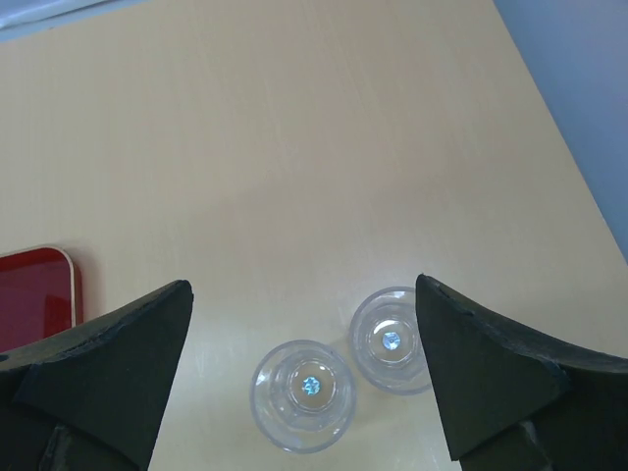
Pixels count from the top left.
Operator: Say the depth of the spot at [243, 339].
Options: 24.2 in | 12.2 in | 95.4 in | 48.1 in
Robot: 12.2 in
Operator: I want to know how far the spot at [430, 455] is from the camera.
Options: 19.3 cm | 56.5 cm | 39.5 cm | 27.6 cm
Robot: 27.6 cm
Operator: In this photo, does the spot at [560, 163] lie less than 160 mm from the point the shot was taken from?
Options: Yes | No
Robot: No
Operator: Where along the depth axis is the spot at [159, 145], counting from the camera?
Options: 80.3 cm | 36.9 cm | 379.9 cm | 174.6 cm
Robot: 36.9 cm
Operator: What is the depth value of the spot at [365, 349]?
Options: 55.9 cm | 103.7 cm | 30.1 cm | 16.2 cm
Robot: 30.1 cm
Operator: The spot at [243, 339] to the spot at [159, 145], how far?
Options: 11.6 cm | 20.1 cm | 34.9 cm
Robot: 20.1 cm
